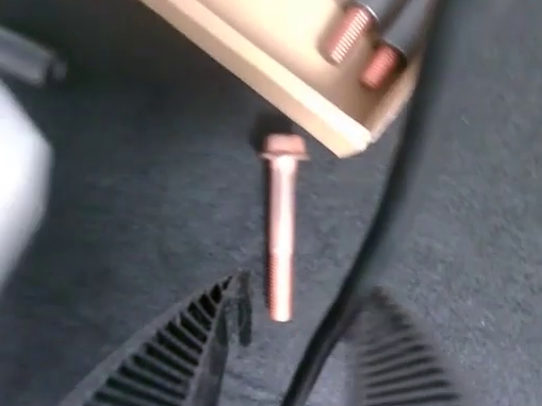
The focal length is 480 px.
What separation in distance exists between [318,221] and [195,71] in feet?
0.27

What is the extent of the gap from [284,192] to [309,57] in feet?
0.18

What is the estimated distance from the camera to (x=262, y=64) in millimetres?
174

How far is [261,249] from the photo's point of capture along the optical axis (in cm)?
20.2

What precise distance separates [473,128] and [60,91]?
0.569ft

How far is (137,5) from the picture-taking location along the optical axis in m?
0.20

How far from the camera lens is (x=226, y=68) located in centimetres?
20.3

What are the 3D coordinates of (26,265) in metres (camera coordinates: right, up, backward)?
(-0.099, -0.025, -0.198)

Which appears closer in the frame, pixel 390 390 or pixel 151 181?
pixel 390 390

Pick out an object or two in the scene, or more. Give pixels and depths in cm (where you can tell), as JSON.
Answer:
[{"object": "loose dark sleeve", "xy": [5, 49], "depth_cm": 19.7}, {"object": "black cable", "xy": [356, 282]}, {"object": "bare copper bolt", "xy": [279, 229], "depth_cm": 19.1}, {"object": "cardboard box", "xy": [271, 64], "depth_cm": 17.3}]

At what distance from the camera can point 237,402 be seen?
7.88 inches

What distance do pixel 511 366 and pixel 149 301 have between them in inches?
6.21

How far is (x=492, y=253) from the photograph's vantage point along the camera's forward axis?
20.6 centimetres

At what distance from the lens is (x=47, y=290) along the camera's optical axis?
198 mm

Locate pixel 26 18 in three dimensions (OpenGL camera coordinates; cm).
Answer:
(-9.9, 7.5, -20.0)

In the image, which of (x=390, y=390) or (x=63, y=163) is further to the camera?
(x=63, y=163)

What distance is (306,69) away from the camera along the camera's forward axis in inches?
7.73
